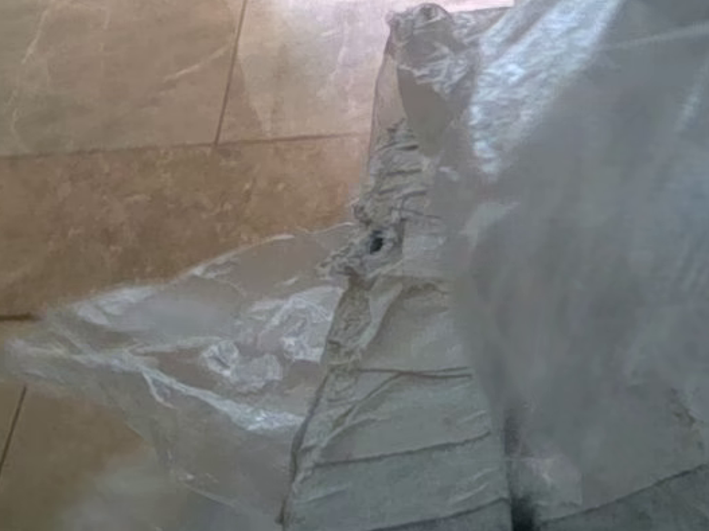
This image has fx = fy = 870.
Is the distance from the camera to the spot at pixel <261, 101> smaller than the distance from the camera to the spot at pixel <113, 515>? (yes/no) No
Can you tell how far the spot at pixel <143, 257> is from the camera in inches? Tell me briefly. 39.6 inches from the camera.
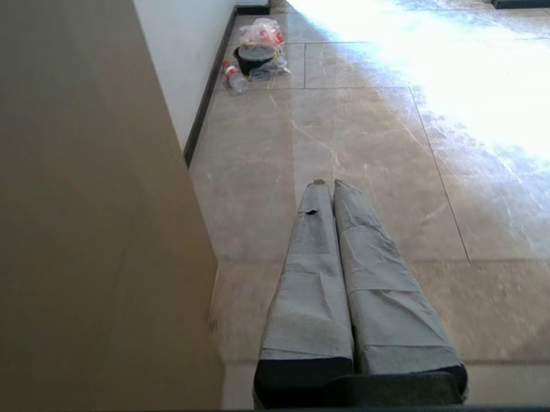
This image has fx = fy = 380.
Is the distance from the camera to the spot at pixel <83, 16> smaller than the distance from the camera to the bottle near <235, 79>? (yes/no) Yes
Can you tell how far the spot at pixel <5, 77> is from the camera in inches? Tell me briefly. 9.7 inches from the camera.
